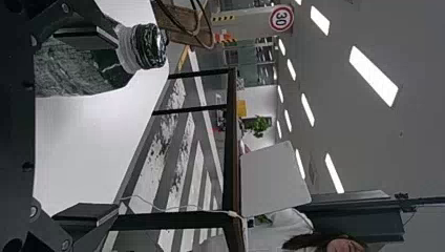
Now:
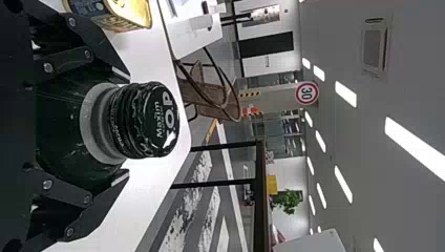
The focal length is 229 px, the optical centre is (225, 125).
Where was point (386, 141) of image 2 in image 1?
[350, 70]
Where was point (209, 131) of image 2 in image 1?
[181, 59]
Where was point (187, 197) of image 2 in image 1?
[163, 124]
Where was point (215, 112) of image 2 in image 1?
[187, 39]
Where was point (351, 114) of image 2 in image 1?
[322, 43]
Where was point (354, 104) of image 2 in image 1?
[326, 32]
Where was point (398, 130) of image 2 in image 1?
[360, 59]
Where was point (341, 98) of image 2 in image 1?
[315, 25]
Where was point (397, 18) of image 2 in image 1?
out of view
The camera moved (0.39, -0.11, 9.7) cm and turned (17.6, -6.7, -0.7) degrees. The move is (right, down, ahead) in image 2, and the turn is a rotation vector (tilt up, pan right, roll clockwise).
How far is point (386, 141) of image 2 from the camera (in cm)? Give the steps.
Match in image 1: (350, 70)
Lens distortion: small
With the camera's turn undone = (350, 70) rotated by (-17.6, 6.7, 0.7) degrees = (384, 142)
Disparity in x = 384 - 386 = -2 px, too small to triangulate
Estimated depth ≈ 345.1 cm
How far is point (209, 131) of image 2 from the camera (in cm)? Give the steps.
Match in image 1: (181, 59)
Lens distortion: small
With the camera's turn undone = (181, 59) rotated by (-17.6, 6.7, 0.7) degrees = (210, 131)
Disparity in x = 210 - 209 = 1 px, too small to triangulate
Estimated depth ≈ 374.6 cm
